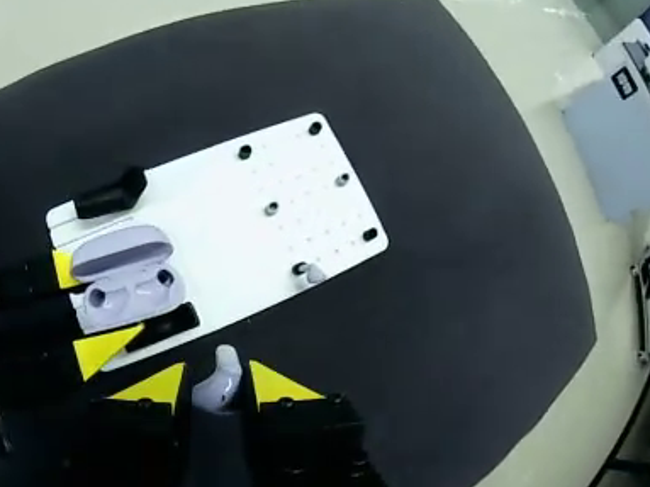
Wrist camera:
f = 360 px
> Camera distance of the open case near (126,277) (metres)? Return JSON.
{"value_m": 0.142}
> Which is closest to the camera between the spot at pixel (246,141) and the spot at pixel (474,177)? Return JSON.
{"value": "spot at pixel (246,141)"}
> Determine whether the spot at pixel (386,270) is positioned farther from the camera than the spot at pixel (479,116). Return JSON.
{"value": false}
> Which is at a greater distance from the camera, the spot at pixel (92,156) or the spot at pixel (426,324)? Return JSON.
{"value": "spot at pixel (426,324)"}
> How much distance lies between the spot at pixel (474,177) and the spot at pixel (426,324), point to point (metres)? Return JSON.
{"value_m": 0.202}
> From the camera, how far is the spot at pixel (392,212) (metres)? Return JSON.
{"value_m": 0.378}
